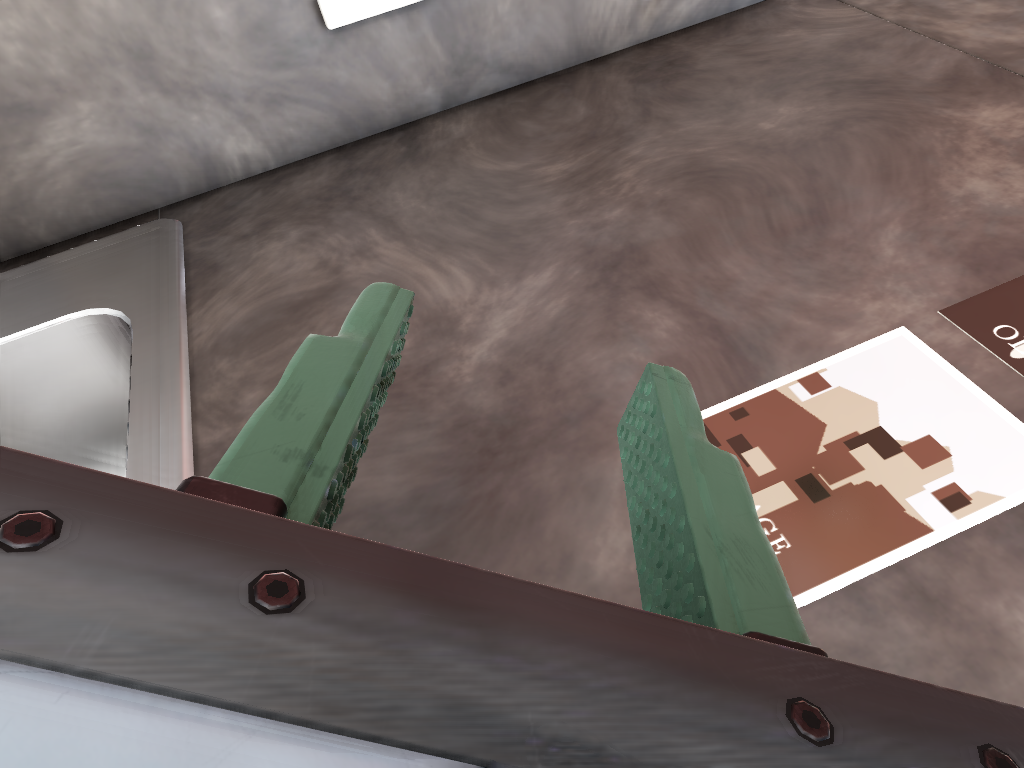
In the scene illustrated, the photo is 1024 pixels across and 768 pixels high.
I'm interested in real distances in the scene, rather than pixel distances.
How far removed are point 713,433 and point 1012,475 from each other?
0.126m

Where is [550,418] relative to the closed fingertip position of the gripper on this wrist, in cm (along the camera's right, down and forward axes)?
(1.8, 2.3, 20.2)

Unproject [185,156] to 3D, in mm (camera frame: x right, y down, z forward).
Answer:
(-274, -191, 560)

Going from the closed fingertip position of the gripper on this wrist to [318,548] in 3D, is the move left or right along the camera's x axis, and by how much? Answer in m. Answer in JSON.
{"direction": "left", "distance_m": 0.020}

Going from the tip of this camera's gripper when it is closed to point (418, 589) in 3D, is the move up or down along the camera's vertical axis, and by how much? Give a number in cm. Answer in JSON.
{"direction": "down", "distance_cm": 2.4}

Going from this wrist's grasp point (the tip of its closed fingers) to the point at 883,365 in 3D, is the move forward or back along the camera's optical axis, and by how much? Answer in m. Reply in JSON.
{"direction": "forward", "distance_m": 0.188}

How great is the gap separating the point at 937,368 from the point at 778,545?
13.4 cm

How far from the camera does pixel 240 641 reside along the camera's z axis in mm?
53

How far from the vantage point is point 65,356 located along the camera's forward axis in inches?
20.02

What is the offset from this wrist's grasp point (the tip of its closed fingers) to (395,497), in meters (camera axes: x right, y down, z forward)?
(-0.061, 0.062, 0.186)

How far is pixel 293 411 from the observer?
98 mm

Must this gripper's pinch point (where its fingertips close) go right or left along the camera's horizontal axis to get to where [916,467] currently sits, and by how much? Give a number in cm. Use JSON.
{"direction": "right", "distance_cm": 18.1}

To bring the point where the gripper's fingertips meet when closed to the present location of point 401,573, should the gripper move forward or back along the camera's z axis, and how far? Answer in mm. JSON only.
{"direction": "back", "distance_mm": 90}

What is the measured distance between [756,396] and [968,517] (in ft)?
0.339

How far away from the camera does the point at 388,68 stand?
570mm

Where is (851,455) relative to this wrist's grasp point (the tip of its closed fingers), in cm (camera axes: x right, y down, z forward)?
(15.6, 3.8, 15.7)

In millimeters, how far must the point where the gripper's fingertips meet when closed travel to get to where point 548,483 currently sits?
185

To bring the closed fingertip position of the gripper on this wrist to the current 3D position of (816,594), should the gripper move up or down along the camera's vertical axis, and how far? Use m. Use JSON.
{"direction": "down", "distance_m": 0.091}

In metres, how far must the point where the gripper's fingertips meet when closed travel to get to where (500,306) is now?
0.272

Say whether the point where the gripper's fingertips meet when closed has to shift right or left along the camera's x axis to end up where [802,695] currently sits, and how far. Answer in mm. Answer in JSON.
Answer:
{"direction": "right", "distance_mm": 26}
